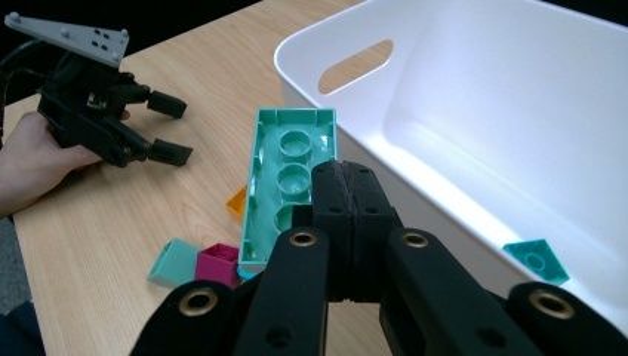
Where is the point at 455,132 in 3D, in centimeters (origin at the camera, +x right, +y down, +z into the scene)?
(14.3, -4.5, 32.4)

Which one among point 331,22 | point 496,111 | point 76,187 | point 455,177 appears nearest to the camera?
point 331,22

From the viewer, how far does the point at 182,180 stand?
0.34 m

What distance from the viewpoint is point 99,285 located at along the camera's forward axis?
0.27 m

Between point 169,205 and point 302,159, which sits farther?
point 169,205

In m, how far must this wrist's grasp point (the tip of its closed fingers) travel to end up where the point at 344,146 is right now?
0.06

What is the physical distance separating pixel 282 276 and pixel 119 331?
0.833 ft

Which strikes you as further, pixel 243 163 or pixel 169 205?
pixel 243 163

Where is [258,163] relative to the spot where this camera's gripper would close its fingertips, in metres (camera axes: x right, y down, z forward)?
(-0.032, -0.012, 0.026)

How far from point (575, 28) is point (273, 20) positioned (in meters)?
0.45

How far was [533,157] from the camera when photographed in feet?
0.89

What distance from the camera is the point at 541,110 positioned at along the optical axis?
9.78 inches

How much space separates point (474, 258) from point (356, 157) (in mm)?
68

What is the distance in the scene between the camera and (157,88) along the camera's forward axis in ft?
1.45

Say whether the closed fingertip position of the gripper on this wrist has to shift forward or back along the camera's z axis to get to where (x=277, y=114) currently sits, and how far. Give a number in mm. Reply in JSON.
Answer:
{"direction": "forward", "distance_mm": 42}

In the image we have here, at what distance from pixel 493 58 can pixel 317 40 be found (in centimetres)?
14.6

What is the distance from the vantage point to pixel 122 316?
25.2 centimetres

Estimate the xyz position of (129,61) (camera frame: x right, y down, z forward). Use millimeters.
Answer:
(-282, -178, 492)

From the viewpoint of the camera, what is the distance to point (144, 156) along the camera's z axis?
30.6 cm

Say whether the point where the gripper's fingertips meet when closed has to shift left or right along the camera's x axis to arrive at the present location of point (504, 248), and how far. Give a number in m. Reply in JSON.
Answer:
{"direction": "right", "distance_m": 0.139}

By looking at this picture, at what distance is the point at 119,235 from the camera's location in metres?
0.30

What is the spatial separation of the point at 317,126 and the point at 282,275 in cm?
10.9

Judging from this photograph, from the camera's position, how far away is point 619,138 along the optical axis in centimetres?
21.6

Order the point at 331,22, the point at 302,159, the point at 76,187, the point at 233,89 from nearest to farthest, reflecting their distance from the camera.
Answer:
1. the point at 302,159
2. the point at 331,22
3. the point at 76,187
4. the point at 233,89

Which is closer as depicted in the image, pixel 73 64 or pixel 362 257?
pixel 362 257

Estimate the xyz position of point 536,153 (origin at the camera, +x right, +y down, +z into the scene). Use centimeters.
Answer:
(18.8, -2.0, 26.8)

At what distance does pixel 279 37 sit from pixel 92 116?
1.016 ft
